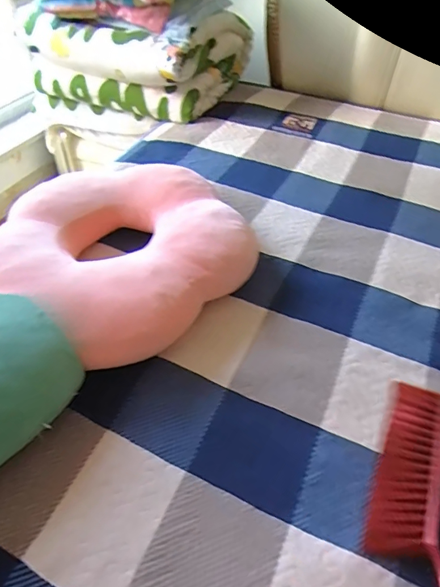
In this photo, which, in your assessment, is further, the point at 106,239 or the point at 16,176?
the point at 16,176

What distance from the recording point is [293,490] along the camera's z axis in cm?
60.4

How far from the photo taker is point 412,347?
77.6 cm

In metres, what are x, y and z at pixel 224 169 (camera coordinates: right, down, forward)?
(0.011, -0.327, 1.174)

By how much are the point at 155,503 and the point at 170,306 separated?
297mm

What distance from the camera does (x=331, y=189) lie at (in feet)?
3.733

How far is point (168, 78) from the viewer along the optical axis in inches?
48.88

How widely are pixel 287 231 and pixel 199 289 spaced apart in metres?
0.333

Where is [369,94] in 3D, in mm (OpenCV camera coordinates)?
(496, -659, 1466)

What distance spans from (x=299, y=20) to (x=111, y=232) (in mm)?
1025

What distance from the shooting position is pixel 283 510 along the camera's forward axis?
0.587 metres

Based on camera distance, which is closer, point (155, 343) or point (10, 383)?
point (10, 383)

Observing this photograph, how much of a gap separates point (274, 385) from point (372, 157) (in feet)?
2.530

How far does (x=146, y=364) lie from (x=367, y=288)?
454 millimetres

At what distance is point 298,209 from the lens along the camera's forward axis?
41.86 inches

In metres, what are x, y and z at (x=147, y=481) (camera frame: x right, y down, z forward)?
(-0.100, 0.258, 0.610)

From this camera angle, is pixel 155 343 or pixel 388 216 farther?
pixel 388 216

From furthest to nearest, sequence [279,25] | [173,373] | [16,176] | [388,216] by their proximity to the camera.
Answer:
1. [16,176]
2. [279,25]
3. [388,216]
4. [173,373]

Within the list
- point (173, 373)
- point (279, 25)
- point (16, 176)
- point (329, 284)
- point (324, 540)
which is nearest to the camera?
point (324, 540)

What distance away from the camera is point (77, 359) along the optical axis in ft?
2.226

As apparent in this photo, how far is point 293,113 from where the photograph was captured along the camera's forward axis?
4.701 feet

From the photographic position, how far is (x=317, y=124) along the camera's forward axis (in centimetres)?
137.8

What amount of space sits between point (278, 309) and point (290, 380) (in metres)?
0.165
